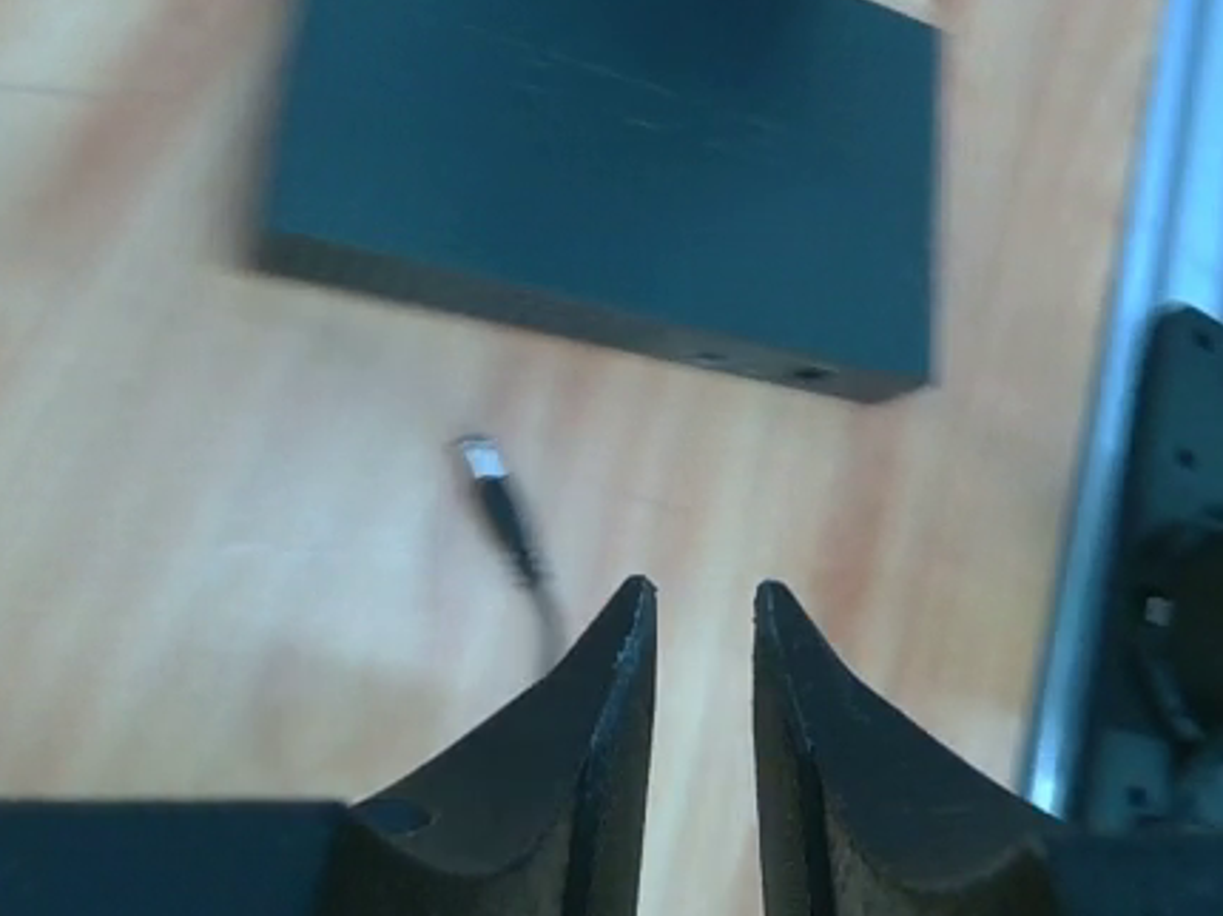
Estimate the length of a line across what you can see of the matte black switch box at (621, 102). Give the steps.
Real span ≈ 15.3 cm
Edge pixels: (299, 31), (935, 171)
Apparent span = √((935 − 299)² + (171 − 31)²) = 651 px
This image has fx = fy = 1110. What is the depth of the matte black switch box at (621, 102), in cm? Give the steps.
Depth = focal length × real span ÷ apparent span = 1110 × 15.3 ÷ 651 = 26.1 cm
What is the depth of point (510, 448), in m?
0.247
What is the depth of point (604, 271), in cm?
23.6
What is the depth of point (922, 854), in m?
0.070
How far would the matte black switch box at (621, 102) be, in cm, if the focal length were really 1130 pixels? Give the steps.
Depth = focal length × real span ÷ apparent span = 1130 × 15.3 ÷ 651 = 26.6 cm
